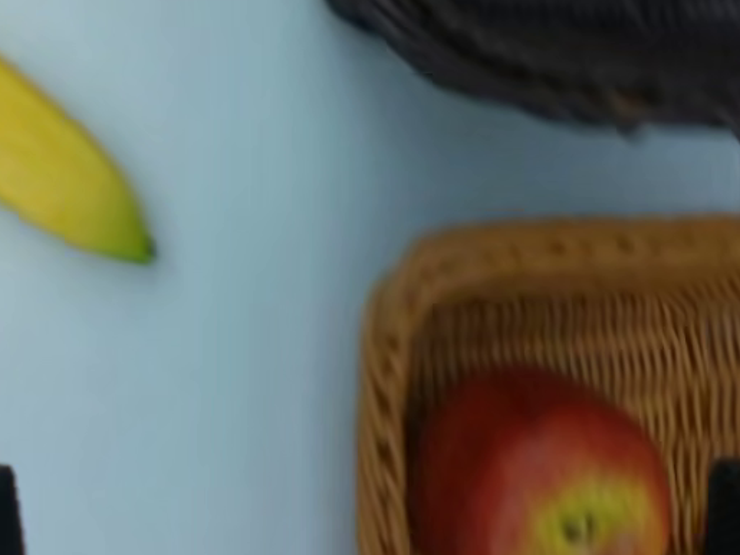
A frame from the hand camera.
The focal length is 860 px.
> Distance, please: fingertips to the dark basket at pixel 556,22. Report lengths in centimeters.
~24.7 cm
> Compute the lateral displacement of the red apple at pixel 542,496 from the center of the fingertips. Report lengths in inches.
2.1 in right
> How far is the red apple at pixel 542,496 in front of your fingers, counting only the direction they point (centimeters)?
~11.1 cm
